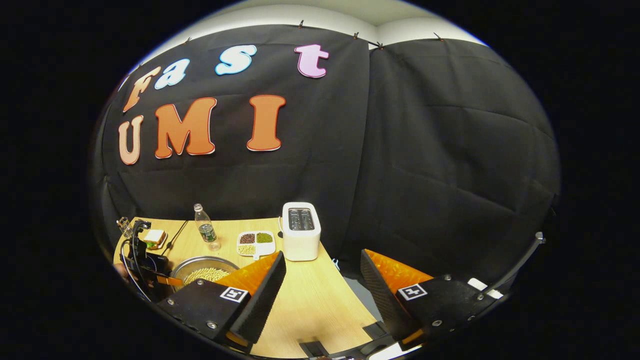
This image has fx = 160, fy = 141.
Of point (339,243) and point (240,235), the camera is closer to point (240,235).
The distance from the camera to point (272,231) comes out to 64.8 cm.
Point (215,163) lies at roughly 57.0 cm from the camera.
The depth at point (279,258) is 12.2 cm.
The depth at point (224,148) is 56.1 cm.
Point (279,258) lies at a distance from point (215,163) of about 63.5 cm.
